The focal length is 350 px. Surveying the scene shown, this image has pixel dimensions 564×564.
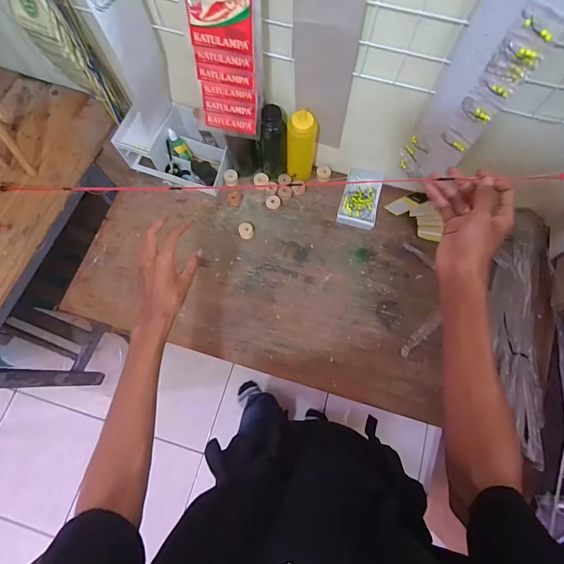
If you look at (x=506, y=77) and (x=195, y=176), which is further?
(x=195, y=176)

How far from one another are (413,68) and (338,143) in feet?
0.764

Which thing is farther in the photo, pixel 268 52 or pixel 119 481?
pixel 268 52

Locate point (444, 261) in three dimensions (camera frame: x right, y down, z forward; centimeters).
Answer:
(20.1, -2.5, 42.8)

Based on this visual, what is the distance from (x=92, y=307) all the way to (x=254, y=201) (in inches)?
16.48

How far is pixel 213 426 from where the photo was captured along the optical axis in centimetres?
138.3

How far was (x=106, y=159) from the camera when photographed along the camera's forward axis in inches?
31.64

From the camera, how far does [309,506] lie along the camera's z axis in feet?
1.125

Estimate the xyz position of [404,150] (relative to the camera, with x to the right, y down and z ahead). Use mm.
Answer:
(241, -260, 675)

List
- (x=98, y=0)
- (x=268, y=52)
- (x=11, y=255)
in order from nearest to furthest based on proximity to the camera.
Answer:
(x=98, y=0) < (x=268, y=52) < (x=11, y=255)

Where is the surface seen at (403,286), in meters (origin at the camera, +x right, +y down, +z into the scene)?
(0.264, 0.008, 0.758)

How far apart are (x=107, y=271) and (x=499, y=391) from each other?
74.8 centimetres

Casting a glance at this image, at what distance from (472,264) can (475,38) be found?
0.303m

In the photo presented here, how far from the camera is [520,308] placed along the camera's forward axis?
69.7cm

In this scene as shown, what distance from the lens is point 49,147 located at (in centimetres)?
76.8

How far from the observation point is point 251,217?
2.648ft

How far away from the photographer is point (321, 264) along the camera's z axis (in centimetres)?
78.0

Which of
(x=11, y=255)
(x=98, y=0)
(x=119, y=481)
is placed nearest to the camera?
(x=119, y=481)

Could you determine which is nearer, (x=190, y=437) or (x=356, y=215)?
(x=356, y=215)

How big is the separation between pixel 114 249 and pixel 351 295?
0.539 metres

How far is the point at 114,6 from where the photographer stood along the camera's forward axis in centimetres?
50.2

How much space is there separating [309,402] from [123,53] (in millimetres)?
1249

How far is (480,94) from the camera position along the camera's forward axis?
0.484 m
